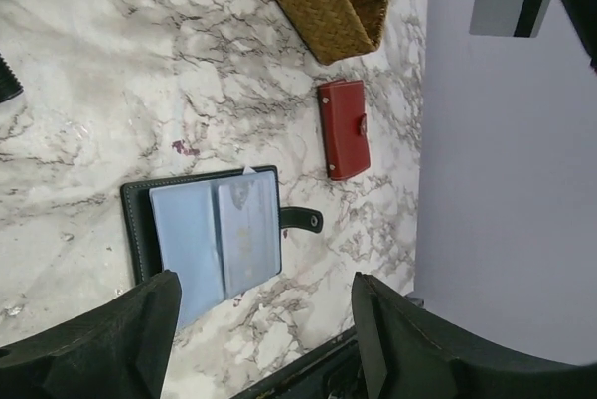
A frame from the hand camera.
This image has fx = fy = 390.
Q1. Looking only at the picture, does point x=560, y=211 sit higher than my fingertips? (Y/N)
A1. Y

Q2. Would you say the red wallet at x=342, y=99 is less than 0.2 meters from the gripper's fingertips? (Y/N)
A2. N

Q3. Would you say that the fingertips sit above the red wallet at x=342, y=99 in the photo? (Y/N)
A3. N

